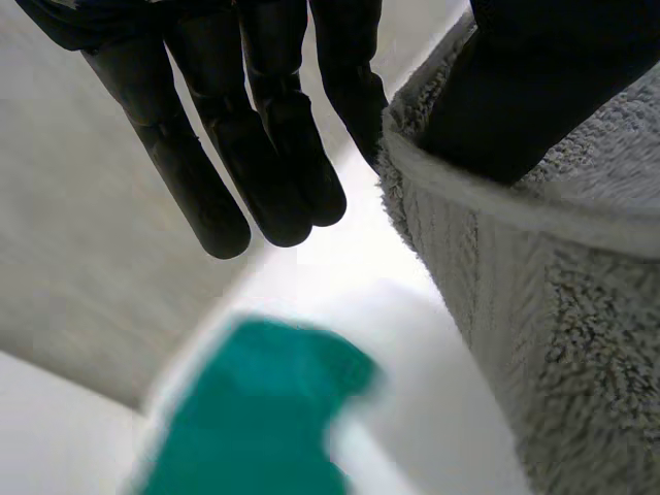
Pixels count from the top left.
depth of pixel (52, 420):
512mm
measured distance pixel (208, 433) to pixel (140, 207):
327mm
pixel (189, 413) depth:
368mm
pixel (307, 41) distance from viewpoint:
576mm
